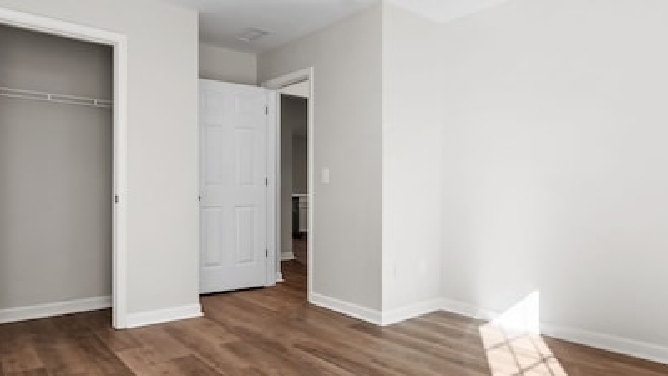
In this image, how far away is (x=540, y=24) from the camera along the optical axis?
3.49 meters

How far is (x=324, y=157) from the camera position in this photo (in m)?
4.32

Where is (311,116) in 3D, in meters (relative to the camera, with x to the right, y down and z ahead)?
(-0.20, -0.67, 4.44)

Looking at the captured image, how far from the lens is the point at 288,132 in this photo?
7975 mm

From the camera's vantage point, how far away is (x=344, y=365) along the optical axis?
2850 millimetres

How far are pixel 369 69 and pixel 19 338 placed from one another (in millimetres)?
3230

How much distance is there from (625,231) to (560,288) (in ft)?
2.01

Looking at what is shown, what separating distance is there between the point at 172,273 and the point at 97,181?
3.77 feet

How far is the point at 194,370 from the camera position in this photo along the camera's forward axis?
9.17 feet

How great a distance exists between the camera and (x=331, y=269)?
424 centimetres

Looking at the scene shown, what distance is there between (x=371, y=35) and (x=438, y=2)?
0.59 meters

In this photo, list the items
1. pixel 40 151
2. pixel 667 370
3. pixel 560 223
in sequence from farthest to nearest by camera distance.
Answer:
pixel 40 151 > pixel 560 223 > pixel 667 370

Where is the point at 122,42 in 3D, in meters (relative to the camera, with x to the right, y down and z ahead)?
(-1.60, -1.10, 3.71)

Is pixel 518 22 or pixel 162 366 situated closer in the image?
pixel 162 366

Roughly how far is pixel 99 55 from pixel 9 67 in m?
0.68

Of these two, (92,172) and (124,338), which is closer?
(124,338)

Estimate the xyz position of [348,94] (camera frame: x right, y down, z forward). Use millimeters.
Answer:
(130, -799, 4067)

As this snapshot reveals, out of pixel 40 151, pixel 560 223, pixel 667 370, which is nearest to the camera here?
pixel 667 370

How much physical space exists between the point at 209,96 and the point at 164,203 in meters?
1.40

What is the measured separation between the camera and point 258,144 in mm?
5140

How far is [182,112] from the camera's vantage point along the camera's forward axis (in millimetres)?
3972

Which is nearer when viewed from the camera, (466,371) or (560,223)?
(466,371)

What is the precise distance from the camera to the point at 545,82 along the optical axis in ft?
11.4
